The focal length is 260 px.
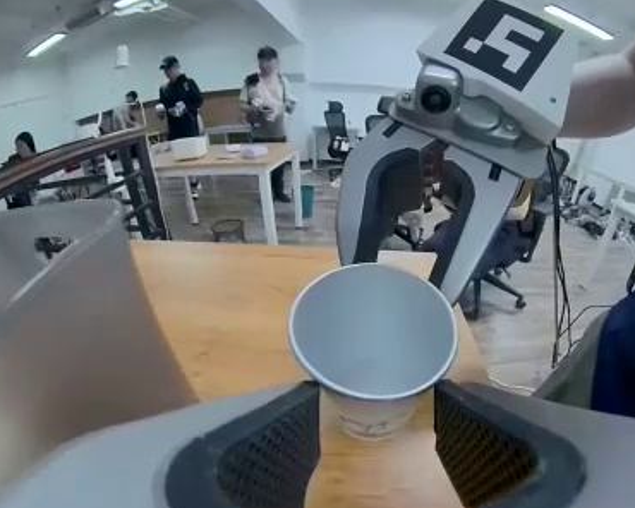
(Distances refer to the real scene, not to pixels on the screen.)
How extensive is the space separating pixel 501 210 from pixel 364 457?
0.259 meters

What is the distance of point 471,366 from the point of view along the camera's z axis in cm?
29.1

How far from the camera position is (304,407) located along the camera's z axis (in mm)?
81

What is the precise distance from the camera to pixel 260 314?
1.328 feet

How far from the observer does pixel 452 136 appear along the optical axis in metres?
0.132

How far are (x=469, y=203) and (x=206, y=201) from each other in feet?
11.478

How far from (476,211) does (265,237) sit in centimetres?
228.0

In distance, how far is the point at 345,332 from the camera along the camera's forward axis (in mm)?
127

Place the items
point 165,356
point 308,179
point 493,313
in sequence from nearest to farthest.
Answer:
point 165,356, point 493,313, point 308,179

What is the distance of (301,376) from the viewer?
0.309 m

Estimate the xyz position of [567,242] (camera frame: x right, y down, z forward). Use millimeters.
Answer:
(2766, -141, 2067)

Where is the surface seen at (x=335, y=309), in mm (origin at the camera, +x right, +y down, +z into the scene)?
(8, 27, 125)

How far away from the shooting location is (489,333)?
4.036ft

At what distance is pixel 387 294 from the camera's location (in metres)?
0.121

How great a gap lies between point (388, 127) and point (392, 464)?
0.300 meters

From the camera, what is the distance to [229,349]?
34.8cm

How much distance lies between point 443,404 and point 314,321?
0.067 meters

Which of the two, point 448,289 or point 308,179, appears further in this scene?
point 308,179

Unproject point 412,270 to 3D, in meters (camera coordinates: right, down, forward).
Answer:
(0.190, 0.033, 0.493)

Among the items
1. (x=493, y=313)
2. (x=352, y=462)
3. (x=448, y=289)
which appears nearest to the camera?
(x=448, y=289)

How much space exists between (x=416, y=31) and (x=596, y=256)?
13.930 ft

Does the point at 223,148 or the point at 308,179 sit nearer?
the point at 223,148

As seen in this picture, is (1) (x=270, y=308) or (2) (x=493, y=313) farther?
(2) (x=493, y=313)
